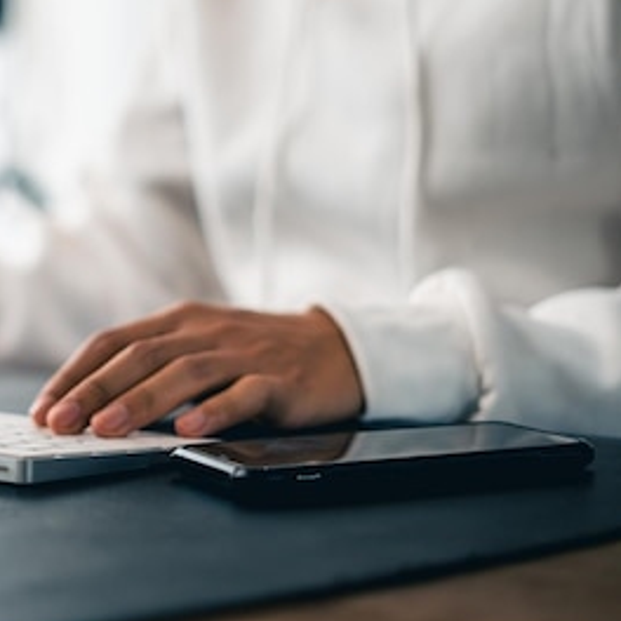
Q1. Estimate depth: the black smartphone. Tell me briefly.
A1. Measured from the camera, the black smartphone is 0.77 metres away.

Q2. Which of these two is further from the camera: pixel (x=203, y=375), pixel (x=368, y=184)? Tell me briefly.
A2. Between pixel (x=368, y=184) and pixel (x=203, y=375), the one that lies farther from the camera is pixel (x=368, y=184).

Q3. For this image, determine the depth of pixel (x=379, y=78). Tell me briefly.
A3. The distance from the camera to pixel (x=379, y=78) is 1.25 metres.

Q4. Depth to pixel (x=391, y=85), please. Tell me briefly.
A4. Pixel (x=391, y=85) has a depth from the camera of 1.24 metres.

